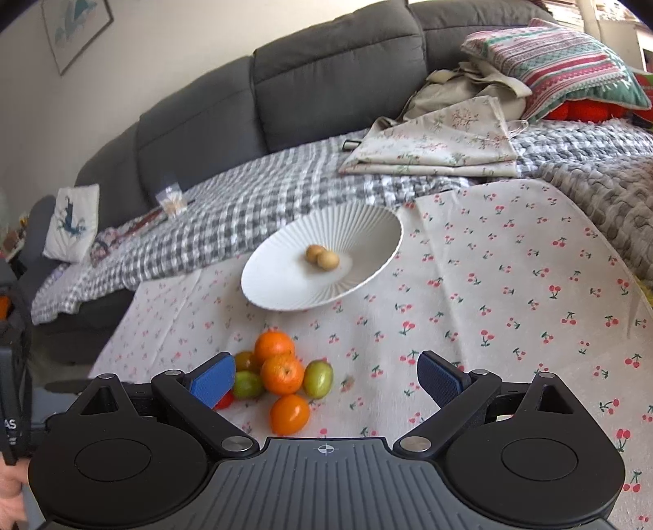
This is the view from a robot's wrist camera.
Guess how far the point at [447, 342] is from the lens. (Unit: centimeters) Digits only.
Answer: 25.5
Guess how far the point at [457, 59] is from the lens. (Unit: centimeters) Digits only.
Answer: 67.6
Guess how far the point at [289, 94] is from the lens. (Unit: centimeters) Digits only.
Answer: 84.2
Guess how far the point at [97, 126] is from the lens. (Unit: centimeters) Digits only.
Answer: 112.3
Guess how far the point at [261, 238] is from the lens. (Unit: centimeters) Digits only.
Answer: 51.1
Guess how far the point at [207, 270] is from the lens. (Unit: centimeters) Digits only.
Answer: 54.2
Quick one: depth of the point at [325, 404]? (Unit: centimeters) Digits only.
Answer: 25.3
